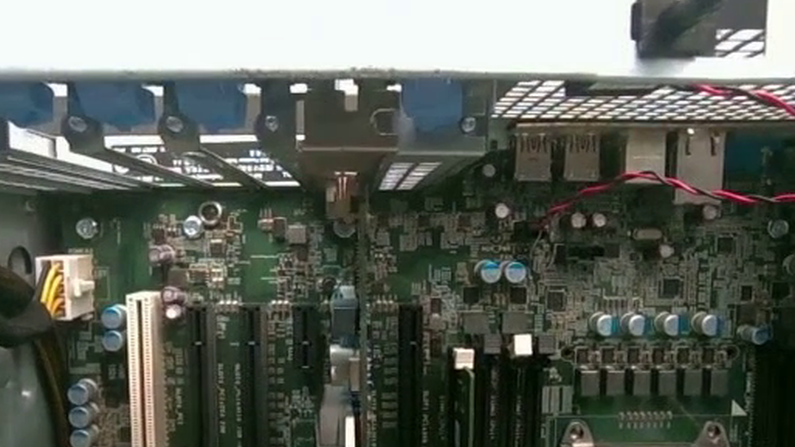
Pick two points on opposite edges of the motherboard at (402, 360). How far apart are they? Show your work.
True size ≈ 27.4 cm
Edges: (71, 352), (752, 370)
Size in pixels = √((752 - 71)² + (370 - 352)²) = 681 px
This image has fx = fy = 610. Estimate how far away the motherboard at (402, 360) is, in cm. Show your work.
Depth = focal length × true size / size in pixels = 610 × 27.4 / 681 = 24.5 cm
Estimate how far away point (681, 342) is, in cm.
24.3
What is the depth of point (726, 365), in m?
0.244
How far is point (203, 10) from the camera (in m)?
0.085
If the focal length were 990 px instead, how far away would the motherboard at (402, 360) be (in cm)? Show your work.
Depth = focal length × true size / size in pixels = 990 × 27.4 / 681 = 39.8 cm
